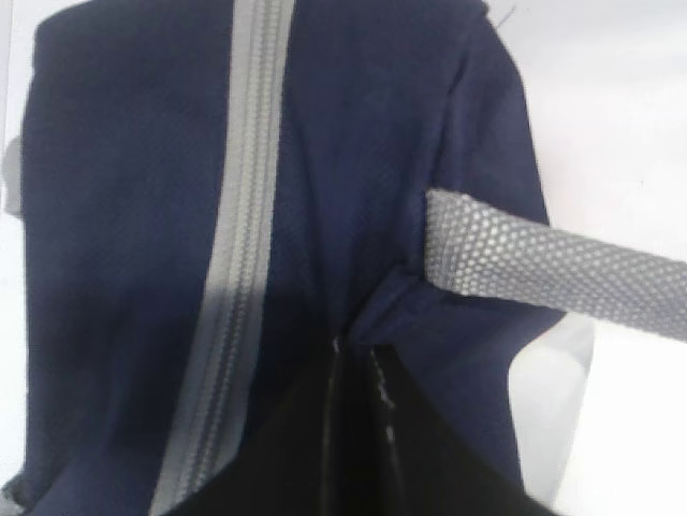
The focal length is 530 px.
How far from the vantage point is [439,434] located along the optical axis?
80 mm

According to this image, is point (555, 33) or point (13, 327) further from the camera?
point (13, 327)

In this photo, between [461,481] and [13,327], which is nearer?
[461,481]

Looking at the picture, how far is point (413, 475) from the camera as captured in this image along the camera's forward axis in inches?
2.70

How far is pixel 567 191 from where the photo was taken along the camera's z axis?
0.282 meters

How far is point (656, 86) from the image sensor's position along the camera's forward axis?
267 mm

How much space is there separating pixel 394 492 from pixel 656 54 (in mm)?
282

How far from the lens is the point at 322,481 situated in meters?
0.068

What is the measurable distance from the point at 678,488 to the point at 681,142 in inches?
6.50

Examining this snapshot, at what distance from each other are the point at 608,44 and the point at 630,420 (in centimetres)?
19.1

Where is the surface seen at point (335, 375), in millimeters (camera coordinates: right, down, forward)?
(-2, 25, 99)

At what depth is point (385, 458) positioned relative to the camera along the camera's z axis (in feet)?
0.245

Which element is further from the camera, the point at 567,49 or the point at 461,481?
the point at 567,49

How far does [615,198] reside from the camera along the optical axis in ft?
0.893

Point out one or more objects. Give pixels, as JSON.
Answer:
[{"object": "grey zipper", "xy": [220, 280]}]

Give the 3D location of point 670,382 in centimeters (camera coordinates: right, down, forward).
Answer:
(15.6, 6.8, 25.5)

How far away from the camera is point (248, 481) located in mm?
68

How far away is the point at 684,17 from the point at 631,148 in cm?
6.9
